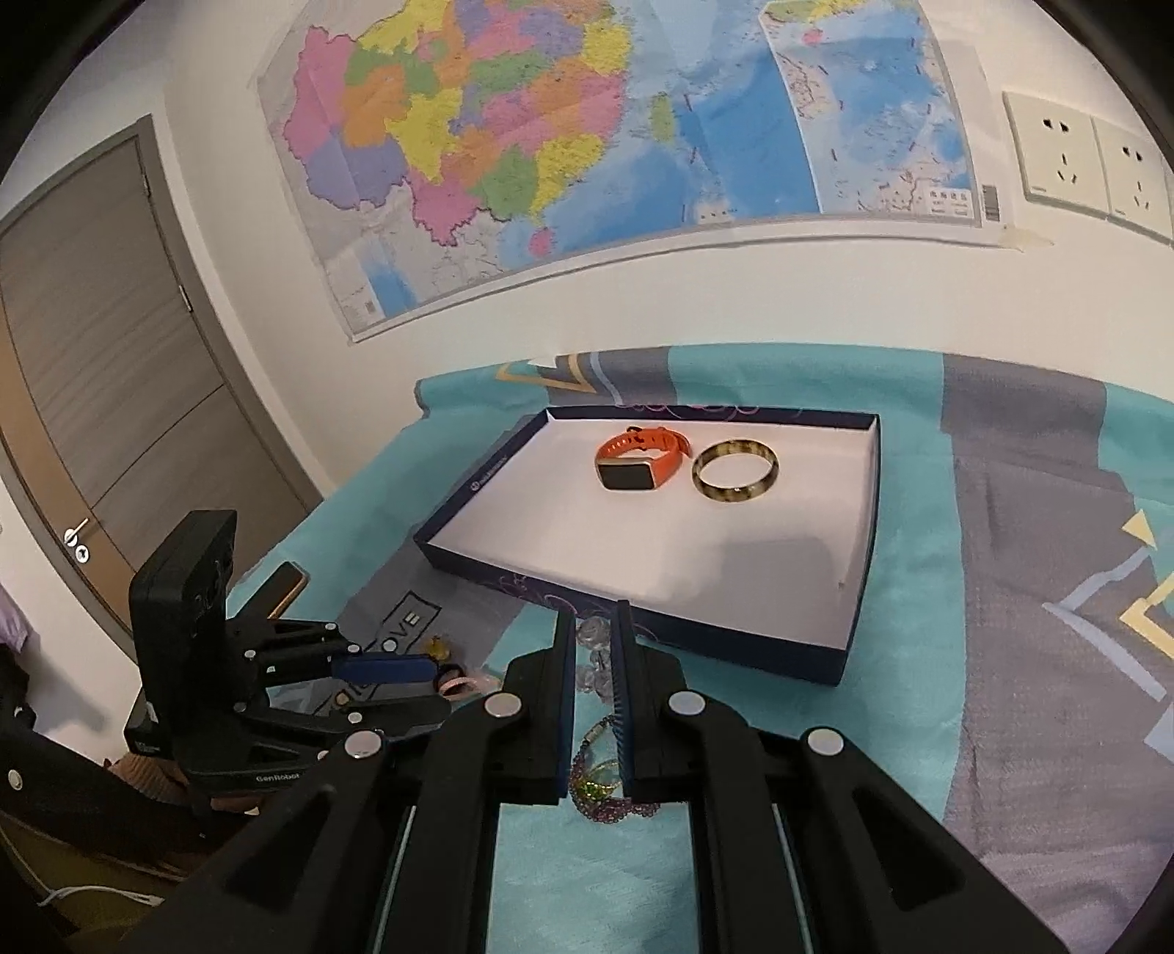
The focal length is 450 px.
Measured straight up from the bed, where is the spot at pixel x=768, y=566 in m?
0.00

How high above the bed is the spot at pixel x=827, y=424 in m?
0.02

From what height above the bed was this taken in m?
0.20

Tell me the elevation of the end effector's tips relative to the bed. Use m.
0.09

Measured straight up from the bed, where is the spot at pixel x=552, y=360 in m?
0.04

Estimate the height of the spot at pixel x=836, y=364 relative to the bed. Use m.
0.03

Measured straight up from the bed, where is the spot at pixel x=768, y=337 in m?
0.05

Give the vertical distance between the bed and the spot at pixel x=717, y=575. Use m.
0.00

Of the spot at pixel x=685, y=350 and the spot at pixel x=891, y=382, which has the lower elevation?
spot at pixel x=891, y=382

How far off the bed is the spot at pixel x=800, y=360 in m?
0.03

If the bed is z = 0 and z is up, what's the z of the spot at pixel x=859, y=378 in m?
0.02

